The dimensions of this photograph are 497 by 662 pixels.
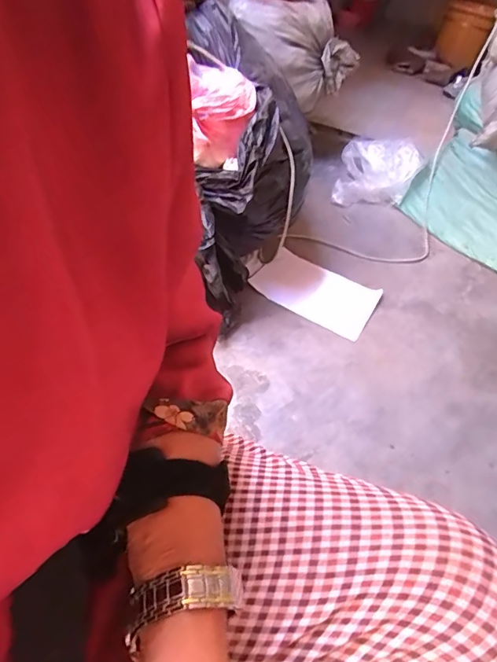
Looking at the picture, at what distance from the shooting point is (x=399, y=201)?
1456 mm

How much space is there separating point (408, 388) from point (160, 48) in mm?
891

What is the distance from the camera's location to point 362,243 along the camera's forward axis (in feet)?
4.265

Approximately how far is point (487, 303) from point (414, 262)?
237mm

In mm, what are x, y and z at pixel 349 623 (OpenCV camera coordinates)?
(55, 159, 242)

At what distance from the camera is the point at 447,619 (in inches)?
9.21

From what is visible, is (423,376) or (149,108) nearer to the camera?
(149,108)

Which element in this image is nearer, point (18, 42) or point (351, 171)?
point (18, 42)

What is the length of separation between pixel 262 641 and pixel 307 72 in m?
1.555

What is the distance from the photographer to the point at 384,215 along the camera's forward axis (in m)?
1.419

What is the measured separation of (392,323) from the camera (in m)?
1.059

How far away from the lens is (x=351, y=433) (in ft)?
2.807

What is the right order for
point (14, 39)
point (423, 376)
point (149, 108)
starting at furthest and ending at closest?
point (423, 376) → point (149, 108) → point (14, 39)

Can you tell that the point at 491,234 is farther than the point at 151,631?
Yes

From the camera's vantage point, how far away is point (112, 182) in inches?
6.72

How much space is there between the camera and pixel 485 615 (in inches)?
9.16

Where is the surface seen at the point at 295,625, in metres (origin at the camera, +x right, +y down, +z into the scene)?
(0.026, 0.162, 0.245)

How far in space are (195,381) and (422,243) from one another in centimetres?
121.4

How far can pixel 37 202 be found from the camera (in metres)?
0.142

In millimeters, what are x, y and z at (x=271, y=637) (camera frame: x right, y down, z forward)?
(13, 169, 245)

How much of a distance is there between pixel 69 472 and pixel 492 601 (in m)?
0.229

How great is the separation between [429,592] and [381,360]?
2.512 ft

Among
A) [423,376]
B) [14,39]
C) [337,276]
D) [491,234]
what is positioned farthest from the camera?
[491,234]
